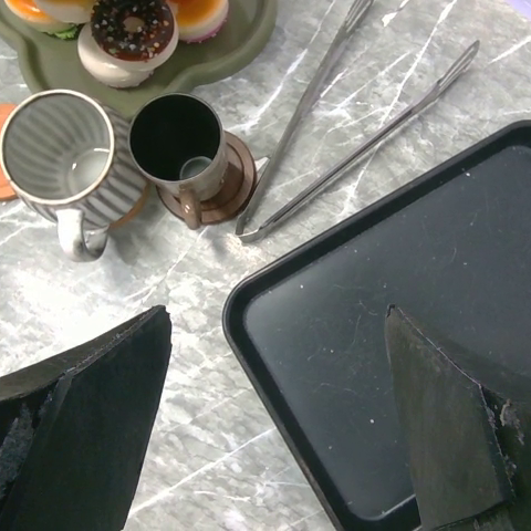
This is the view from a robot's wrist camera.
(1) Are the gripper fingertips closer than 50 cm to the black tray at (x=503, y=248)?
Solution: Yes.
